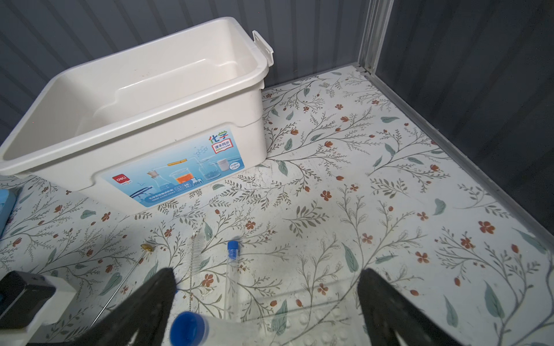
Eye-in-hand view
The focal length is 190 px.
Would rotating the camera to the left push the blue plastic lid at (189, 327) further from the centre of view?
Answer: no
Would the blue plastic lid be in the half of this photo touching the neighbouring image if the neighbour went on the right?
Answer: no
